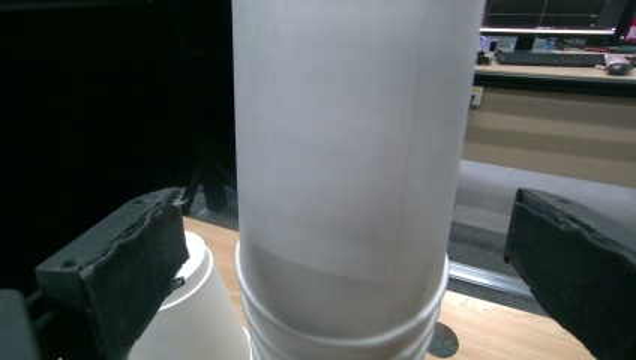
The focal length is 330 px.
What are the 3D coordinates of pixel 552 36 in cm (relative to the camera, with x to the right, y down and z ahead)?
(105.6, -64.1, 144.9)

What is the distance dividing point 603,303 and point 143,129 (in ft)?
4.74

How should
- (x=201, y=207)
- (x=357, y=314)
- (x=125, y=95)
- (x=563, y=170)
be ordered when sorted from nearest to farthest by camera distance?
(x=357, y=314), (x=125, y=95), (x=563, y=170), (x=201, y=207)

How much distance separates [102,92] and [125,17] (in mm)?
276

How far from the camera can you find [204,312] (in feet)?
0.64

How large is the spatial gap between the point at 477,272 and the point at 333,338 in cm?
144.6

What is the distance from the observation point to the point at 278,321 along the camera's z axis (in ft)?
0.37

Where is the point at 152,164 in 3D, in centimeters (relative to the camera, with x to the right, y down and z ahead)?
(-68.4, -6.4, 135.0)

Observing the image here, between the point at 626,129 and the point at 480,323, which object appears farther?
the point at 626,129

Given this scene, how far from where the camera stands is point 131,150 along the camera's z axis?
4.094ft

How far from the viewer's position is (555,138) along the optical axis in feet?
4.32

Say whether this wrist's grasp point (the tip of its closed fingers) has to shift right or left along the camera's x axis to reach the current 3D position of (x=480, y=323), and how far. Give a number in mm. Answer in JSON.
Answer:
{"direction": "right", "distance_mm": 208}

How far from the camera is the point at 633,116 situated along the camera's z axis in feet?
3.90

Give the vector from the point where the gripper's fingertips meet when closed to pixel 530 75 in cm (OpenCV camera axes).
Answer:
(61.7, -31.2, 83.8)

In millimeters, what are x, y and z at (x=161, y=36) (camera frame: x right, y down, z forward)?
(-608, -558, 1264)

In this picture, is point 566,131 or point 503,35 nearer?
point 566,131

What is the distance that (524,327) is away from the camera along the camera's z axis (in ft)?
1.39

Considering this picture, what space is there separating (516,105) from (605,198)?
1030 mm

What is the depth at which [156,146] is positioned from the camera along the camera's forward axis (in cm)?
135.4

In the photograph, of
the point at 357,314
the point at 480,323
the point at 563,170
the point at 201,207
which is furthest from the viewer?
the point at 201,207

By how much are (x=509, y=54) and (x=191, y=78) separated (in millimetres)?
1360

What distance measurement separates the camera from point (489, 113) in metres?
1.37

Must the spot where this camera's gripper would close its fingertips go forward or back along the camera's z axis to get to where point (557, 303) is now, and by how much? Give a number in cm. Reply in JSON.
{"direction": "back", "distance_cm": 4.0}

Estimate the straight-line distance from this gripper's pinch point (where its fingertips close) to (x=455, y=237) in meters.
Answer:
1.59

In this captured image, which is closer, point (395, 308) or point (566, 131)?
point (395, 308)

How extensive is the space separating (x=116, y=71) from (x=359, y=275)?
133.0cm

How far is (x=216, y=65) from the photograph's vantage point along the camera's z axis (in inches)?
55.04
